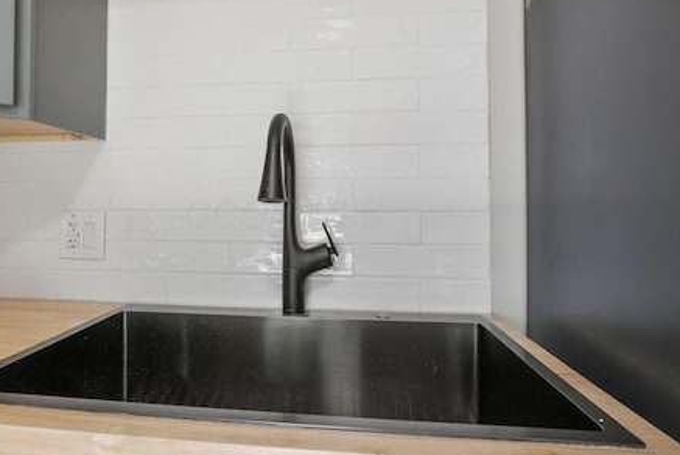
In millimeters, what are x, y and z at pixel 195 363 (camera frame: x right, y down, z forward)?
(-332, 308, 1019)

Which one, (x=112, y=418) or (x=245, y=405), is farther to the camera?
(x=245, y=405)

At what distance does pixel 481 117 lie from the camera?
1114 mm

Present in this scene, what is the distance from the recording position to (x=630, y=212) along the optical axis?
733 mm

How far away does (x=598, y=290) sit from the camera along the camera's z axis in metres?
0.83

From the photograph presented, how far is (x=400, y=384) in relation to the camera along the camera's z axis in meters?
1.01

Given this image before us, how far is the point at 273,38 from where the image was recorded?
3.60ft

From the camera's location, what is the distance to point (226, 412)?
1.84 feet

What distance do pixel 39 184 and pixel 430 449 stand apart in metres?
1.12

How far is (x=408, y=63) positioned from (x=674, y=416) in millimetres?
817

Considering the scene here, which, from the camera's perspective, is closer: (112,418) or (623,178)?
(112,418)

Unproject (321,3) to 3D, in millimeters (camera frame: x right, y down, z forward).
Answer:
(-50, -541, 1096)

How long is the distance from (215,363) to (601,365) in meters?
0.73

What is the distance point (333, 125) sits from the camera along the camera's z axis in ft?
3.62

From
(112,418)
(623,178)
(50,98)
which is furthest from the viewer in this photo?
(50,98)

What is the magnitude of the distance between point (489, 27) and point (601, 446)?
903mm

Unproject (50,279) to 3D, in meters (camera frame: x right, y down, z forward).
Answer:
(-0.76, 0.14, 1.12)

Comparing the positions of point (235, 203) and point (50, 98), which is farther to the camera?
point (235, 203)

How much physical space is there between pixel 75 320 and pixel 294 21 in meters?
0.86

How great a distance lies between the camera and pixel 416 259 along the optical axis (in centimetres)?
112

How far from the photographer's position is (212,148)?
111 cm

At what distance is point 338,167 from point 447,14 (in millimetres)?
438

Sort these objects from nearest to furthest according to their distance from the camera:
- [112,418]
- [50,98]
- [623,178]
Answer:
1. [112,418]
2. [623,178]
3. [50,98]
